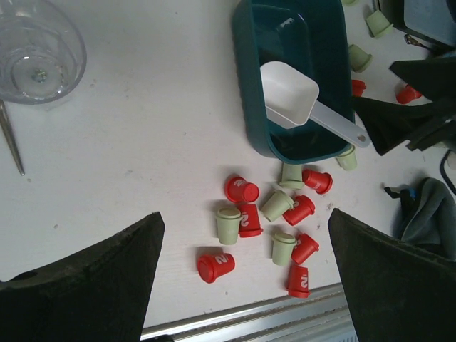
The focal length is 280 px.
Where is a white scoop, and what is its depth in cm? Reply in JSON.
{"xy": [290, 92], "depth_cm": 39.5}
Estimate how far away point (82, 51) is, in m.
0.304
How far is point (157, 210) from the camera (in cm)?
34.8
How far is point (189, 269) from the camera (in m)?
0.370
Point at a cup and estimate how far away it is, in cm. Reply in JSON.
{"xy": [212, 266], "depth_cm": 35.1}
